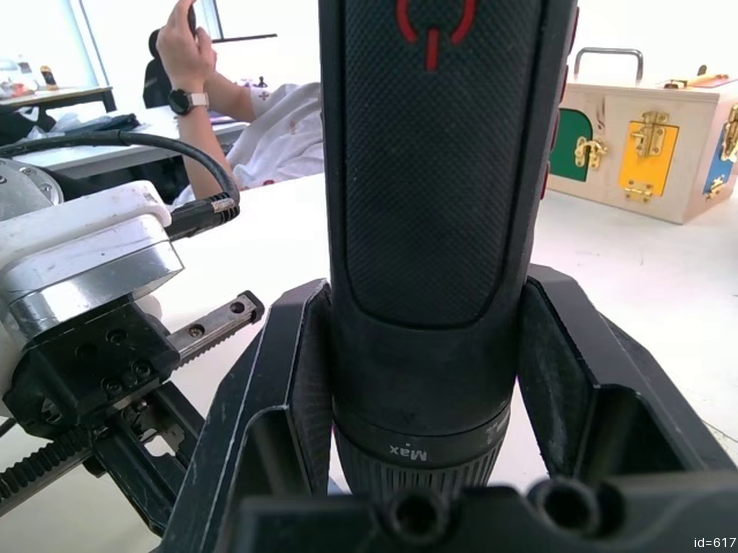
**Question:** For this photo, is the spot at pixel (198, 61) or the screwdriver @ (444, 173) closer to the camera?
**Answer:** The screwdriver @ (444, 173)

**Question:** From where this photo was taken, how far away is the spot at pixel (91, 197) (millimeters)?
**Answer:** 115 mm

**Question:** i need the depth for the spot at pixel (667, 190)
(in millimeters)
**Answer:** 471 mm

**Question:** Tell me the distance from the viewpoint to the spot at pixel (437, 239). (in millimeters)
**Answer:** 68 mm

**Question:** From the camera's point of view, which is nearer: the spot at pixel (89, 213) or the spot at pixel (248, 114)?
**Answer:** The spot at pixel (89, 213)

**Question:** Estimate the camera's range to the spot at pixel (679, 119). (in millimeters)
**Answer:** 434 mm

